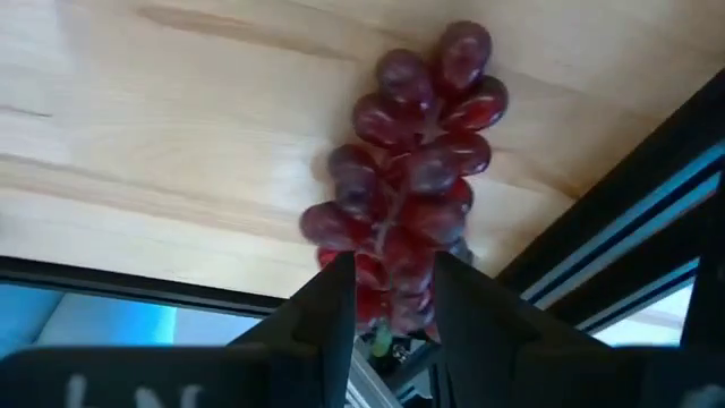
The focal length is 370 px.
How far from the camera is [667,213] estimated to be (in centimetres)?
14.6

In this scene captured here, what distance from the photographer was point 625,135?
141mm

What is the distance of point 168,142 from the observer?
6.03 inches

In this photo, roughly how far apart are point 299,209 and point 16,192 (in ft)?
0.473

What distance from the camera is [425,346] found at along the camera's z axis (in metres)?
0.273

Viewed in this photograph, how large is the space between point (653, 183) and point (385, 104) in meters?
0.108

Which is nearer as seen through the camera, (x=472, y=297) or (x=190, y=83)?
(x=472, y=297)

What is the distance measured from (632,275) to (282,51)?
20.0 cm

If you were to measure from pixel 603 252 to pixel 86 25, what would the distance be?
22.1 cm

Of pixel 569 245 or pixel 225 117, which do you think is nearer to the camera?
pixel 225 117

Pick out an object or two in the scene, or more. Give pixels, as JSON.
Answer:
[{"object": "grapes", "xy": [395, 215]}]

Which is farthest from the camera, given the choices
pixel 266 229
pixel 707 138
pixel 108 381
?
pixel 266 229

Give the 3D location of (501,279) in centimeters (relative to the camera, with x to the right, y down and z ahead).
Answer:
(8.1, 4.5, 21.3)

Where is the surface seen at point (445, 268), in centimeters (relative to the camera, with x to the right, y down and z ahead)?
(2.2, 1.7, 9.5)

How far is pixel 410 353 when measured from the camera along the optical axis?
27.7cm

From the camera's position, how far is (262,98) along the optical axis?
0.135m

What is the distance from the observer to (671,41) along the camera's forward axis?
0.370 feet

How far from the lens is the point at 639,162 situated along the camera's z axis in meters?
0.143
